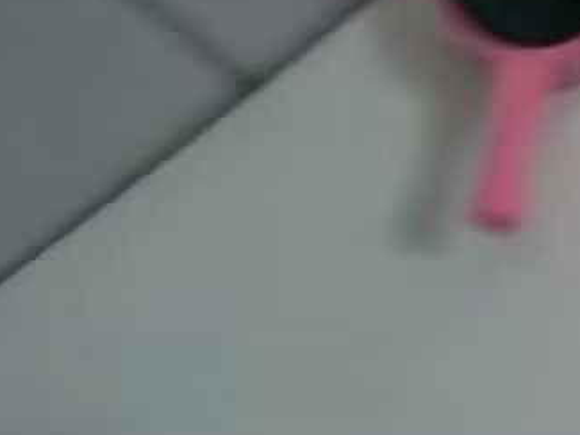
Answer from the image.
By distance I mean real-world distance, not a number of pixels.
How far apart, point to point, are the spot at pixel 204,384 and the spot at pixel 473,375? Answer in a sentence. The segment joining the spot at pixel 204,384 and the spot at pixel 473,375 has a length of 13.6 centimetres.
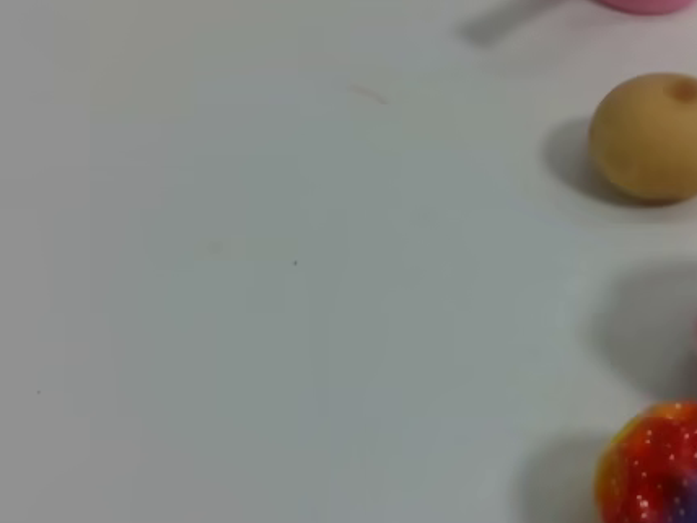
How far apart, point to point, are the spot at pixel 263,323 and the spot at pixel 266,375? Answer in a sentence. The segment joining the spot at pixel 263,323 and the spot at pixel 266,375 has a length of 3.0 centimetres.
